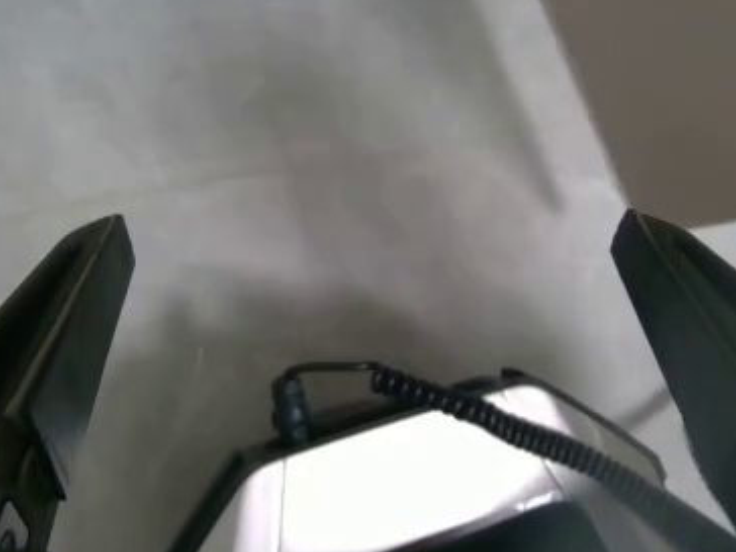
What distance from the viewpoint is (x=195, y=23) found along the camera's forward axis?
0.685 meters

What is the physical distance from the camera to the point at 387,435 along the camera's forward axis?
48.7 cm

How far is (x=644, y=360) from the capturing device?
2.743ft

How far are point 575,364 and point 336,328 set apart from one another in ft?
0.976

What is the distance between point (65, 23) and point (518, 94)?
0.514 meters

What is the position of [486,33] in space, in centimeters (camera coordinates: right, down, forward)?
(13.9, -28.9, 79.0)

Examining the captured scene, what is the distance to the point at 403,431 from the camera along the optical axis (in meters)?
0.491

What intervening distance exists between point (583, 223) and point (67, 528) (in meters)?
0.671

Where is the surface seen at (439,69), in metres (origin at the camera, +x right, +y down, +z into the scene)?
(0.082, -0.241, 0.775)

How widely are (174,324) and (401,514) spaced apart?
31.6 cm

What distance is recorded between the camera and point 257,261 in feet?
2.309

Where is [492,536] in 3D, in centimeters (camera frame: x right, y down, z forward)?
(9.8, 20.8, 53.2)

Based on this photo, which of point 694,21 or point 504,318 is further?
point 504,318

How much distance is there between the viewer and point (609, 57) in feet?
1.998

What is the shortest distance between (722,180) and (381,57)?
379 mm

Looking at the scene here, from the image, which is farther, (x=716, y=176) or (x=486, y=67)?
(x=486, y=67)

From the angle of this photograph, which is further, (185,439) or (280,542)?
(185,439)

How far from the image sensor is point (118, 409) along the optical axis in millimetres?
659

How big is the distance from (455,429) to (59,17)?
0.557 meters

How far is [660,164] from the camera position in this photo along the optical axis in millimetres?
602

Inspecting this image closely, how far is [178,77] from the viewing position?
68.2cm
